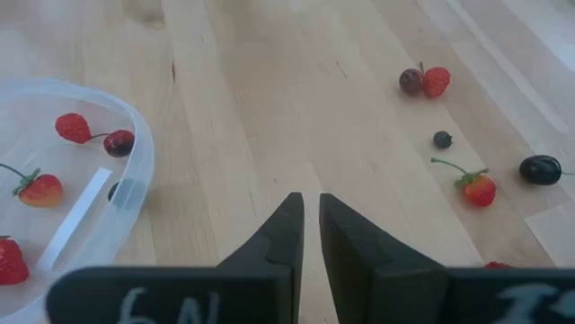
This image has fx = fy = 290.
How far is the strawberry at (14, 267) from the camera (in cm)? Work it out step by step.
Actual span ≈ 3.0 cm
Opposite edges: (14, 241), (14, 283)
Apparent span = 283 − 241 = 42 px
Distance = focal length × actual span / apparent span = 290 × 3.0 / 42 = 20.7 cm
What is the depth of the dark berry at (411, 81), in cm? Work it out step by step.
Actual span ≈ 2.4 cm
Opposite edges: (411, 68), (411, 94)
Apparent span = 94 − 68 = 26 px
Distance = focal length × actual span / apparent span = 290 × 2.4 / 26 = 26.8 cm
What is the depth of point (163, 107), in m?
0.287
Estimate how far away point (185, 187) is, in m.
0.250
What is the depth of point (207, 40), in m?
0.325
